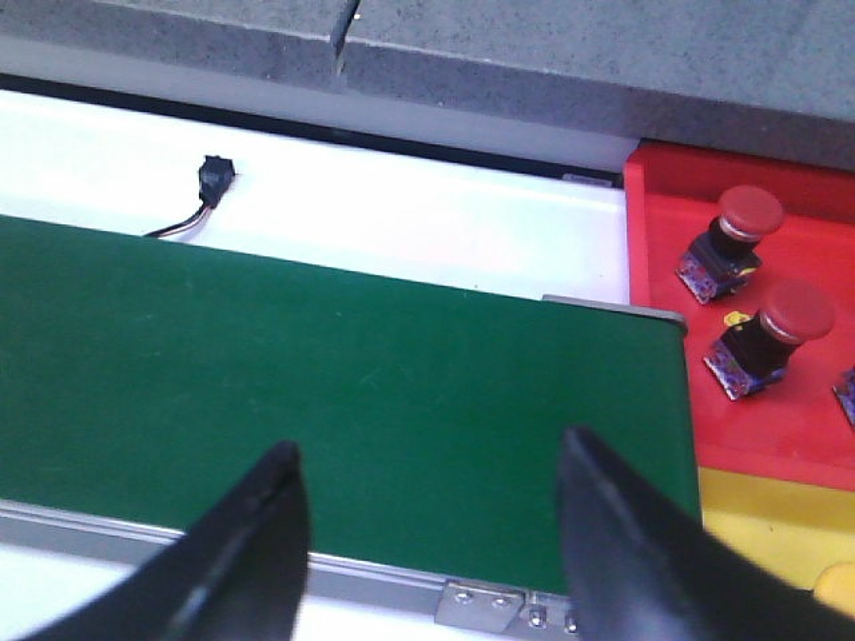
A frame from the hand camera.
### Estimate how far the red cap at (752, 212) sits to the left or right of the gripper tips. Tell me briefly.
18.9 centimetres right, approximately.

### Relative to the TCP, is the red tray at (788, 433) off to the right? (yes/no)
Yes

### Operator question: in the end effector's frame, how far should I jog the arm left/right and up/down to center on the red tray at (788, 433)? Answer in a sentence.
The gripper should go 21.1 centimetres right and 13.7 centimetres down.

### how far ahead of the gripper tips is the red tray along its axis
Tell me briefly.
Something like 24.4 centimetres.

